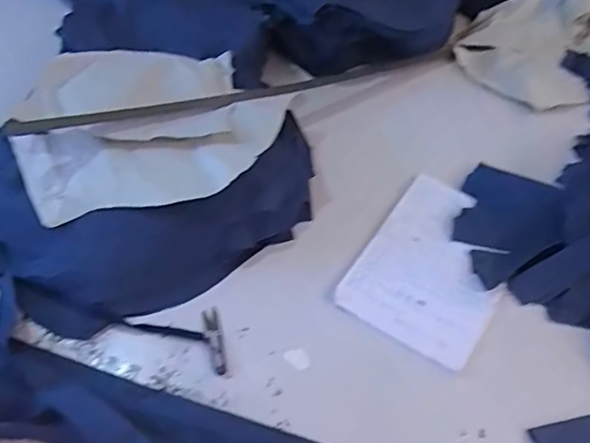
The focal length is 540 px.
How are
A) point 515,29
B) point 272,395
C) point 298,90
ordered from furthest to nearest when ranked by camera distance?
point 515,29, point 298,90, point 272,395

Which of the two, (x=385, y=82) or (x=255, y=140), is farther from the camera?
(x=385, y=82)

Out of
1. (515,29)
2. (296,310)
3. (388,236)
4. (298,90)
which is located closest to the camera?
(296,310)

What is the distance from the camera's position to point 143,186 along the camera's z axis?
80.5 cm

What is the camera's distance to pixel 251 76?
3.436 ft

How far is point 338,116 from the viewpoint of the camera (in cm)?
105.2

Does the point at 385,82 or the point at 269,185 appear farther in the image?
the point at 385,82

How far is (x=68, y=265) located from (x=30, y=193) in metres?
0.125

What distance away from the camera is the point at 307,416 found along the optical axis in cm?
70.2

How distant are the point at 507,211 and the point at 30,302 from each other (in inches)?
29.73

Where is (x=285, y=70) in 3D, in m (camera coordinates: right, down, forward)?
(-0.019, -0.308, 1.105)

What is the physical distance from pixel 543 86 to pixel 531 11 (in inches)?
8.87

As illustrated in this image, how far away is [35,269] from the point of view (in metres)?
0.808

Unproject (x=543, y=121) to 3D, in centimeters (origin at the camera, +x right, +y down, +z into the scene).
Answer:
(48.4, -19.5, 104.9)

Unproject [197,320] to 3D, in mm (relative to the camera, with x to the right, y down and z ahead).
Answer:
(-141, 144, 779)

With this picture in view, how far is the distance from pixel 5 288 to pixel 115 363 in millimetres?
215

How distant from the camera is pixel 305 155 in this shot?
92.0 centimetres

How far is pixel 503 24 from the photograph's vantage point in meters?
1.196

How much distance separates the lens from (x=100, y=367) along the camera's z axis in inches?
29.24

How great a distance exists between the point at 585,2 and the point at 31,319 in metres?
1.289

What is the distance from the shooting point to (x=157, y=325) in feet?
2.538

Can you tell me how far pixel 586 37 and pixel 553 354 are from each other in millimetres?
793
